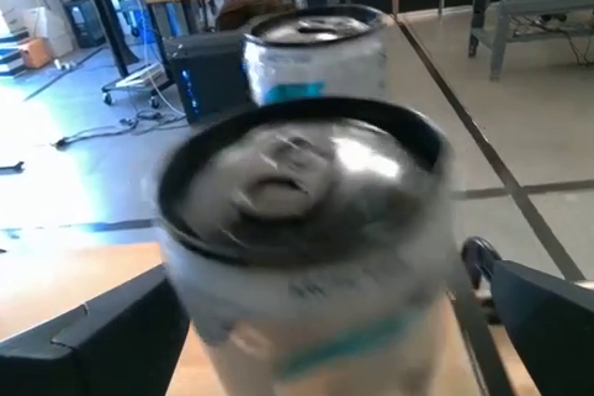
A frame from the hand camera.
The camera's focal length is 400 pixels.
Input: Estimate how far the can at x=314, y=47 sits to the left or right of the gripper tips.
Output: For the can at x=314, y=47: 11 millimetres left.
Input: Please tell me how far I should go up or down in the gripper's frame to center on the can at x=314, y=47.
Output: About 59 millimetres up.
Input: The can at x=314, y=47: how far in front of the fingers, along the direction the hand points?
Output: Around 56 millimetres to go.
